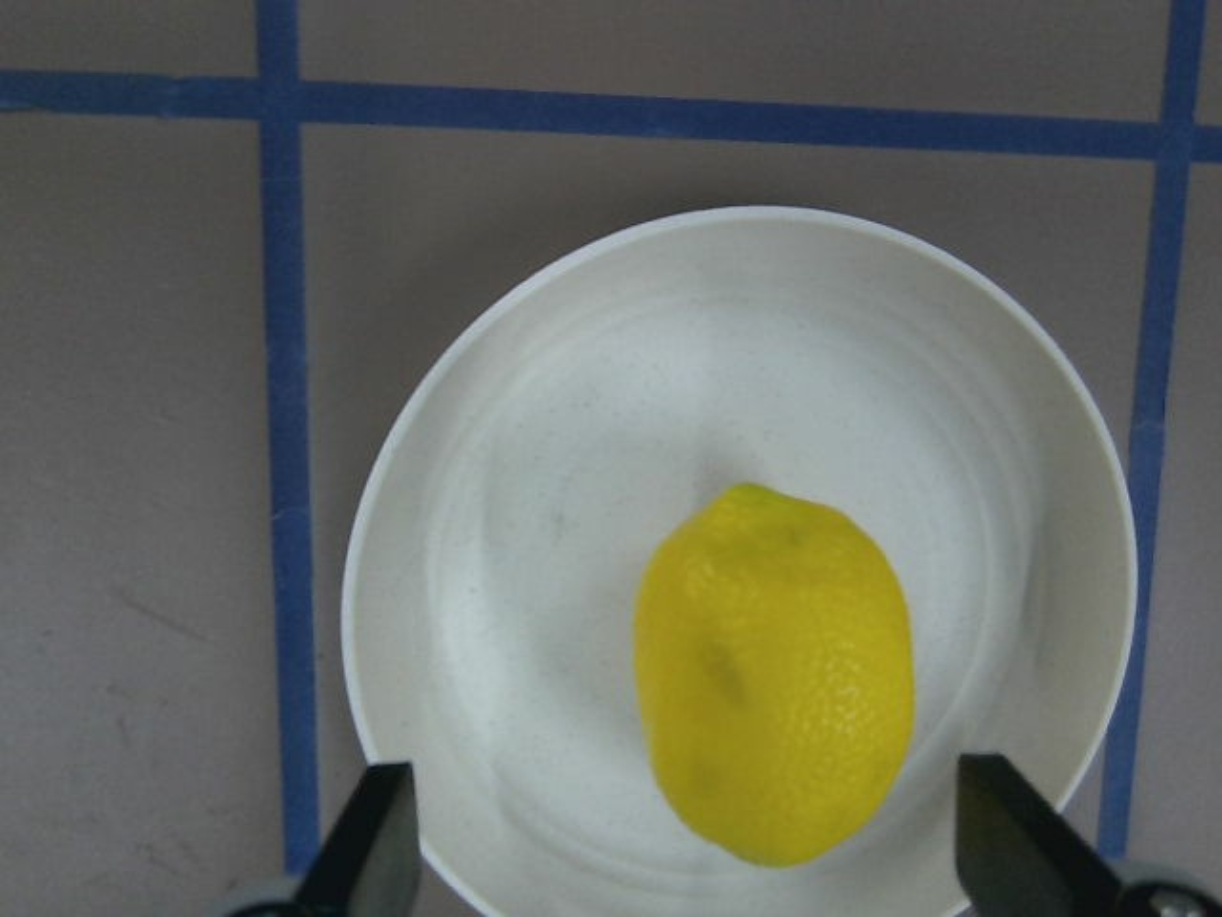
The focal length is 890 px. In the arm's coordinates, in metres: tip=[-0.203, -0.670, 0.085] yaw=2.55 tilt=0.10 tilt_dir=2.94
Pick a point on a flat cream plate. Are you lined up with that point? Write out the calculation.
Flat cream plate: at (535, 575)
Where the gripper would land: (655, 713)
Error right in the image: about -0.025 m
Error up in the image: about 0.022 m
Image right, in the arm's axes = (cos(yaw), sin(yaw)) = (cos(2.55), sin(2.55)) = (-0.830, 0.558)
Image up, in the arm's axes = (-sin(yaw), cos(yaw)) = (-0.558, -0.830)
Move = error right * image right + error up * image up = -0.025 * (-0.830, 0.558) + 0.022 * (-0.558, -0.830) = (0.008, -0.032) m
Target = tip + move = (-0.203, -0.670) + (0.008, -0.032) = (-0.195, -0.702) m
Distance to move = sqrt(0.008^2 + (-0.032)^2) = 0.033 m
Lined up (within 0.02 m)? 0.033 >= 0.02, so no
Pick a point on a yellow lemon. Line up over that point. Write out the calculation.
Yellow lemon: at (772, 669)
Where the gripper would land: (655, 713)
Error right in the image: about 0.021 m
Error up in the image: about 0.013 m
Image right, in the arm's axes = (cos(yaw), sin(yaw)) = (cos(2.55), sin(2.55)) = (-0.830, 0.558)
Image up, in the arm's axes = (-sin(yaw), cos(yaw)) = (-0.558, -0.830)
Move = error right * image right + error up * image up = 0.021 * (-0.830, 0.558) + 0.013 * (-0.558, -0.830) = (-0.025, 0.001) m
Target = tip + move = (-0.203, -0.670) + (-0.025, 0.001) = (-0.228, -0.669) m
Distance to move = sqrt((-0.025)^2 + 0.001^2) = 0.025 m
Lined up before moving (within 0.02 m)? 0.025 >= 0.02, so no
